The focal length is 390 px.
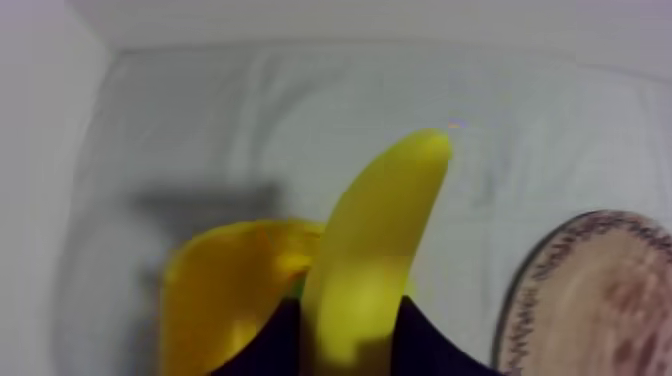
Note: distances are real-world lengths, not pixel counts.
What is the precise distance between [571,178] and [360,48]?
30.0 centimetres

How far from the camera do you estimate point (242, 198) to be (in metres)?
0.417

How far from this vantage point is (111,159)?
43.1 cm

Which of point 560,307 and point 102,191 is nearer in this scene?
point 560,307

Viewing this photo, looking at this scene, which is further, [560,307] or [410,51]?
[410,51]

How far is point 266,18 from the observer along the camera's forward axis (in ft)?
1.383

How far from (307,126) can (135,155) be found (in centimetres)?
21.7

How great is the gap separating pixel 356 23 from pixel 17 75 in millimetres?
405

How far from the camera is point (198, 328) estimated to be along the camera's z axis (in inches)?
12.04

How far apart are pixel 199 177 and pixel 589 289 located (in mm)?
463

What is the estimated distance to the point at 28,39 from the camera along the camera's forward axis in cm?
31.8

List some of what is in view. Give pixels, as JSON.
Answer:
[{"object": "curved yellow toy banana", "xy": [375, 250]}]

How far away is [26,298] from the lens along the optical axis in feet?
1.095

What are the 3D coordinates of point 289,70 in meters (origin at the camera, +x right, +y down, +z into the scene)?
(-0.056, -0.146, 0.451)

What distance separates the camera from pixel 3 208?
307 mm

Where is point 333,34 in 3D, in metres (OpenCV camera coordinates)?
(-0.003, -0.191, 0.445)

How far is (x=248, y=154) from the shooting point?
42.9 cm
